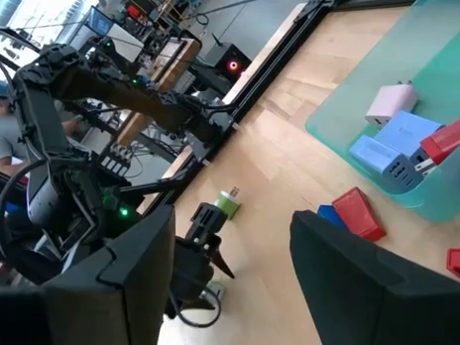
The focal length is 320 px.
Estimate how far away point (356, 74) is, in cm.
39.2
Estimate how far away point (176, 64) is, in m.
1.854
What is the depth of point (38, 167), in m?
0.360
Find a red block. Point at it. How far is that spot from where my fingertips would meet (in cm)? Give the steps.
Where the fingertips would meet: pixel (236, 218), depth ≈ 10.9 cm
Red block: pixel (352, 206), depth ≈ 34.8 cm
Forward = object depth − fingertip depth = 34.8 − 10.9 = 23.9 cm
Right of the fingertips ≈ 14.9 cm
Down from the fingertips ≈ 2.8 cm
Total distance = √(forward² + right² + down²) = √(23.9² + 14.9² + 2.8²) = 28.3 cm
